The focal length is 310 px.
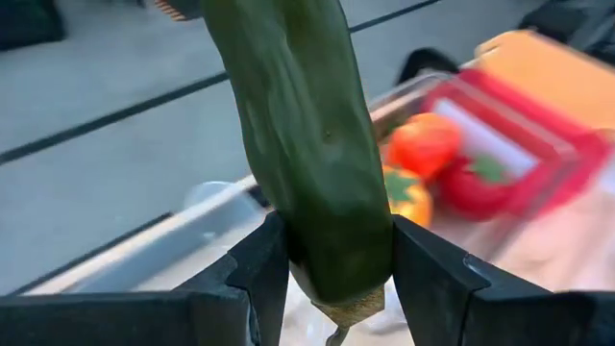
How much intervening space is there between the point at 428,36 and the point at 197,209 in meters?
2.688

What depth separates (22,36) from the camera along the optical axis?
1813 millimetres

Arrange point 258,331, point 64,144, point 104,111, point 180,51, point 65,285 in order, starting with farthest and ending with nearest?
point 180,51
point 104,111
point 64,144
point 65,285
point 258,331

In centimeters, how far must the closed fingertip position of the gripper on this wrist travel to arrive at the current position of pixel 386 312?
19.3

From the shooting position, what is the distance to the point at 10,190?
1.255 metres

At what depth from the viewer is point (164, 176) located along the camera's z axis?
135.6 cm

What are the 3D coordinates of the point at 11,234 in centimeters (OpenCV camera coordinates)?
(-111.3, 21.5, 114.6)

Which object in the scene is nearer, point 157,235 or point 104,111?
point 157,235

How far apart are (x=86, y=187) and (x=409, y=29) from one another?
245.2 cm

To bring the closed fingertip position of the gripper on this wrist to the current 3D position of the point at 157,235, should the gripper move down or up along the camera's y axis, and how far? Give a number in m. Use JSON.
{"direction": "down", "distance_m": 0.031}

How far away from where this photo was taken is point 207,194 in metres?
0.239

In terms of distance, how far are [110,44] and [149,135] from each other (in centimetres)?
93.5

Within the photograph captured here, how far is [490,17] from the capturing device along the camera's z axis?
2820 millimetres

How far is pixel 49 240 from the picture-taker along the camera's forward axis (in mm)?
1141

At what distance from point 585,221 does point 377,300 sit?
15.03 inches

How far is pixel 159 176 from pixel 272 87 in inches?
56.21

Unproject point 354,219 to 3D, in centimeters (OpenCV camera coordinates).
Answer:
(1.3, 1.3, 9.1)

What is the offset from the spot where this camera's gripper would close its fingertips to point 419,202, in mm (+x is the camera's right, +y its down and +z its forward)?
(84, 3, 159)

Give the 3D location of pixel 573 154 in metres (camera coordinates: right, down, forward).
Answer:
(0.226, -0.019, 0.265)

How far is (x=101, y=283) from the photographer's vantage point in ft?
0.783

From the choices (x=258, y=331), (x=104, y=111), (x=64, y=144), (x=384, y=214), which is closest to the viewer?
(x=258, y=331)

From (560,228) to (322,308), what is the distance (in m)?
0.363

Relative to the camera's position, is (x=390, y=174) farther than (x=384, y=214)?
Yes

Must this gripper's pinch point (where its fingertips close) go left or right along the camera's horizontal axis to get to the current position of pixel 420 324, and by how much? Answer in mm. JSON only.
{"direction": "right", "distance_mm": 19}

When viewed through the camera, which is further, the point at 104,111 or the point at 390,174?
the point at 104,111

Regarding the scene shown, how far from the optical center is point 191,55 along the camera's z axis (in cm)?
196.7

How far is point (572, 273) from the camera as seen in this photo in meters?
0.308
